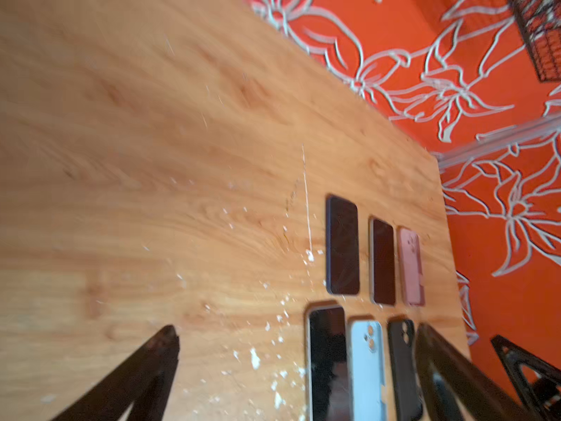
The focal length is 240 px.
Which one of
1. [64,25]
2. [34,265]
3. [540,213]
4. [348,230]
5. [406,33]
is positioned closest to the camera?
[34,265]

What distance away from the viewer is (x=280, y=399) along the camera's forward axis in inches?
10.99

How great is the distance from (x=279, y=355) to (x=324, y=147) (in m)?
0.308

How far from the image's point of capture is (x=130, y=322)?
0.215 m

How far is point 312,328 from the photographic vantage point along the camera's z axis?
1.049 feet

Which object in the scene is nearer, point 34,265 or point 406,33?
point 34,265

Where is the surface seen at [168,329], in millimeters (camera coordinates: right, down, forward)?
(-42, 42, 93)

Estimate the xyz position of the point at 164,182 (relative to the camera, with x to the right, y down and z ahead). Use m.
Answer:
(-0.120, -0.028, 0.254)

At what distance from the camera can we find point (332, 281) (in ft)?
1.169

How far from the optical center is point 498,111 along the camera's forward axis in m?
0.582

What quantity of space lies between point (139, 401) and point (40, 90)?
10.16 inches

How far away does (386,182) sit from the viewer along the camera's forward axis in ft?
1.712

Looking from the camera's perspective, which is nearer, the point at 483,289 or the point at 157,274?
the point at 157,274

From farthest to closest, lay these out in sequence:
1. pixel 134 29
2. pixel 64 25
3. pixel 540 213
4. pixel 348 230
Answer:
pixel 540 213 → pixel 348 230 → pixel 134 29 → pixel 64 25

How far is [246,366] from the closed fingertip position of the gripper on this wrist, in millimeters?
206

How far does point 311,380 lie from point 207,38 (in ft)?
1.454

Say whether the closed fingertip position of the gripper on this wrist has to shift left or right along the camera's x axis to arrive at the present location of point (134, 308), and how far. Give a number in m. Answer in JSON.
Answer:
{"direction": "left", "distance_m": 0.133}

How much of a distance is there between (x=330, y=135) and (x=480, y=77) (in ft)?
1.276

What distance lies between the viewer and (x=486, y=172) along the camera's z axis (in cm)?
68.9

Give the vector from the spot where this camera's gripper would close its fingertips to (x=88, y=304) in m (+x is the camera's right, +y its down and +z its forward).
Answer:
(-0.160, 0.023, 0.107)

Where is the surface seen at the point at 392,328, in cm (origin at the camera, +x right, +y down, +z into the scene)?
(19.9, 19.4, 41.4)

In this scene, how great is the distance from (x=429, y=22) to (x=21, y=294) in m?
0.638

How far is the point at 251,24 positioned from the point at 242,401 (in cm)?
48.5

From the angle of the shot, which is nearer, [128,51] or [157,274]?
[157,274]

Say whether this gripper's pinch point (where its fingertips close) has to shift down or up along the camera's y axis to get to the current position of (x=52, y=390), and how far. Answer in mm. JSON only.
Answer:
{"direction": "down", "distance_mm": 72}

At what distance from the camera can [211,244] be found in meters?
0.270

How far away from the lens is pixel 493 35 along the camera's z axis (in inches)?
16.35
